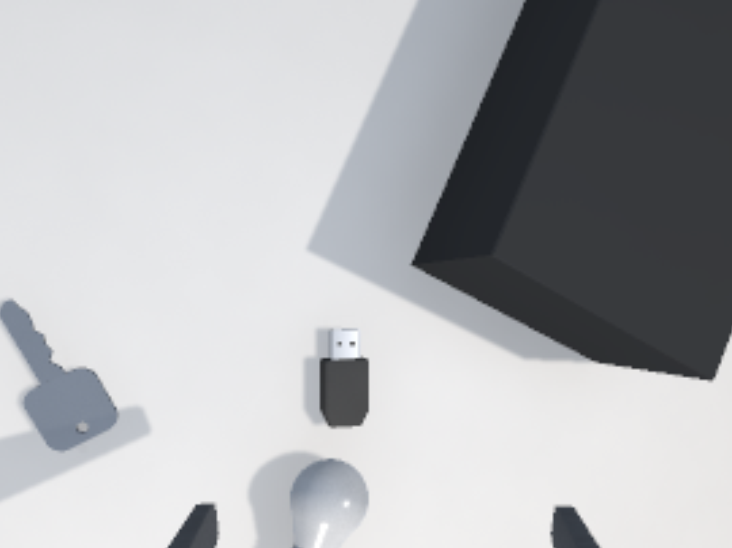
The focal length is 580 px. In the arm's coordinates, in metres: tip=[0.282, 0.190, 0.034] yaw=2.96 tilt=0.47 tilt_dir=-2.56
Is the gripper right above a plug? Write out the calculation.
Plug: pixel (345, 381)
Spot straight below the gripper: (290, 418)
Offset right in the image ≈ 0.020 m
Offset up in the image ≈ 0.016 m
Image right, in the arm's axes = (cos(yaw), sin(yaw)) = (cos(2.96), sin(2.96)) = (-0.984, 0.181)
Image up, in the arm's axes = (-sin(yaw), cos(yaw)) = (-0.181, -0.984)
Move = offset right · image right + offset up · image up = 0.020 · (-0.984, 0.181) + 0.016 · (-0.181, -0.984) = (-0.023, -0.012) m
Target = tip + move = (0.282, 0.190) + (-0.023, -0.012) = (0.259, 0.178) m
Distance to move = √((-0.023)² + (-0.012)²) = 0.026 m
Lined up (within 0.02 m)? 0.026 ≥ 0.02, so no
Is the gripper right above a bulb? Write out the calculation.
Bulb: pixel (321, 522)
Spot straight below the gripper: (290, 418)
Offset right in the image ≈ 0.006 m
Offset up in the image ≈ -0.032 m
Image right, in the arm's axes = (cos(yaw), sin(yaw)) = (cos(2.96), sin(2.96)) = (-0.984, 0.181)
Image up, in the arm's axes = (-sin(yaw), cos(yaw)) = (-0.181, -0.984)
Move = offset right · image right + offset up · image up = 0.006 · (-0.984, 0.181) + (-0.032) · (-0.181, -0.984) = (0.000, 0.033) m
Target = tip + move = (0.282, 0.190) + (0.000, 0.033) = (0.282, 0.223) m
Distance to move = √(0.000² + 0.033²) = 0.033 m
Lined up (within 0.02 m)? 0.033 ≥ 0.02, so no
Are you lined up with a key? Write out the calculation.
Key: pixel (58, 389)
Spot straight below the gripper: (290, 418)
Offset right in the image ≈ -0.081 m
Offset up in the image ≈ 0.017 m
Image right, in the arm's axes = (cos(yaw), sin(yaw)) = (cos(2.96), sin(2.96)) = (-0.984, 0.181)
Image up, in the arm's axes = (-sin(yaw), cos(yaw)) = (-0.181, -0.984)
Move = offset right · image right + offset up · image up = -0.081 · (-0.984, 0.181) + 0.017 · (-0.181, -0.984) = (0.077, -0.031) m
Target = tip + move = (0.282, 0.190) + (0.077, -0.031) = (0.359, 0.159) m
Distance to move = √(0.077² + (-0.031)²) = 0.083 m
Lined up (within 0.02 m)? 0.083 ≥ 0.02, so no
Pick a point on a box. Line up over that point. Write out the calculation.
Box: pixel (665, 80)
Spot straight below the gripper: (290, 418)
Offset right in the image ≈ 0.121 m
Offset up in the image ≈ 0.127 m
Image right, in the arm's axes = (cos(yaw), sin(yaw)) = (cos(2.96), sin(2.96)) = (-0.984, 0.181)
Image up, in the arm's axes = (-sin(yaw), cos(yaw)) = (-0.181, -0.984)
Move = offset right · image right + offset up · image up = 0.121 · (-0.984, 0.181) + 0.127 · (-0.181, -0.984) = (-0.142, -0.103) m
Target = tip + move = (0.282, 0.190) + (-0.142, -0.103) = (0.140, 0.087) m
Distance to move = √((-0.142)² + (-0.103)²) = 0.175 m
Already lined up (within 0.02 m)? 0.175 ≥ 0.02, so no
